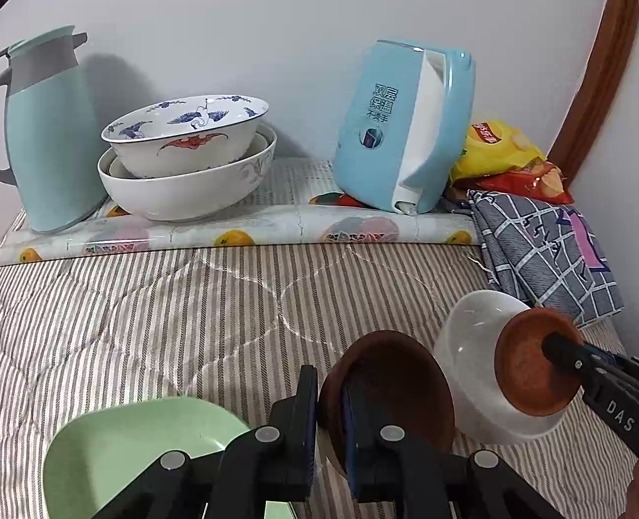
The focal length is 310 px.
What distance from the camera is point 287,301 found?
0.830 ft

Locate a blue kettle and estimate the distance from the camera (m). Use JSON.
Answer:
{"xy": [401, 126], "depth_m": 0.283}

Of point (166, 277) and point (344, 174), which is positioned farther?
point (344, 174)

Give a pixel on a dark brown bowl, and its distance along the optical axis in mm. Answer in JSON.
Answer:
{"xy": [391, 389], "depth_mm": 127}

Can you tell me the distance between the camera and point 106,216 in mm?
295

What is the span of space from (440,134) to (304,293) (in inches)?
7.17

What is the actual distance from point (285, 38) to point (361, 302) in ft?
1.103

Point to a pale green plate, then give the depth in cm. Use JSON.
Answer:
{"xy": [133, 454], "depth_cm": 13.4}

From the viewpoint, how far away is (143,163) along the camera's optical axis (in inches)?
8.99

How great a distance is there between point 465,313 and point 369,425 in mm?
164

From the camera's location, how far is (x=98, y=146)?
11.04 inches

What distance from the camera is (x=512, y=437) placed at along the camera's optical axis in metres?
0.132

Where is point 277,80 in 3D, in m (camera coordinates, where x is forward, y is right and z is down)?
(0.355, -0.057, -0.240)

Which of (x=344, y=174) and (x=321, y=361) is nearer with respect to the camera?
(x=321, y=361)

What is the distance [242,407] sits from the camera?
0.184m

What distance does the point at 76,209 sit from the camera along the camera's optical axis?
27.4cm

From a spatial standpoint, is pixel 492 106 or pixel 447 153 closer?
pixel 447 153

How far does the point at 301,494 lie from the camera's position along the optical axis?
0.057 metres

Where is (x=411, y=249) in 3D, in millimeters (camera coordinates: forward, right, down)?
(324, 100, -13)

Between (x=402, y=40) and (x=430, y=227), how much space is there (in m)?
0.208

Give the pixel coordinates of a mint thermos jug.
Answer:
(48,136)
